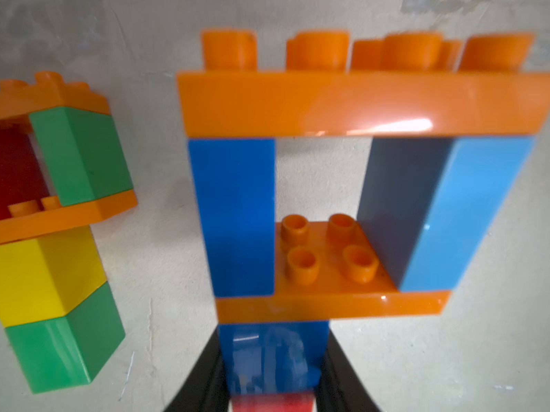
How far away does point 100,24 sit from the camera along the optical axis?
4.51 inches

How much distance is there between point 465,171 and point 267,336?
0.201ft

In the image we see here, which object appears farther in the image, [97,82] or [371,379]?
[371,379]

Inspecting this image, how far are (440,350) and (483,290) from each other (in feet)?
0.157

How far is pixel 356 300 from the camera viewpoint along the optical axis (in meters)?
0.062

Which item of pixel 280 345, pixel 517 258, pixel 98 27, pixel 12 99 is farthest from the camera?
pixel 517 258

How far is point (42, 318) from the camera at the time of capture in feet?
0.367

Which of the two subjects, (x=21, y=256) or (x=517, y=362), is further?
(x=517, y=362)

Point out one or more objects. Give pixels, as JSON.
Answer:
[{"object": "orange-and-blue studded plastic brick letter", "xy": [371, 104]}]

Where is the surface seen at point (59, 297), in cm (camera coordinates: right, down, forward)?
(-10.1, 4.1, 11.0)

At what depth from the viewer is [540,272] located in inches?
5.96

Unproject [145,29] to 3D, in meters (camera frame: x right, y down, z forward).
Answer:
(-0.066, -0.085, 0.115)

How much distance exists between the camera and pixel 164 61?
11.9cm

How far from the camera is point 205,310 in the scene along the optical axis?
14.8cm

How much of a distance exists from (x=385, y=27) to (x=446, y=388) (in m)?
0.225

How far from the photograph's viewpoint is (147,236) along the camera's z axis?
0.137m

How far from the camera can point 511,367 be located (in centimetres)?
16.6
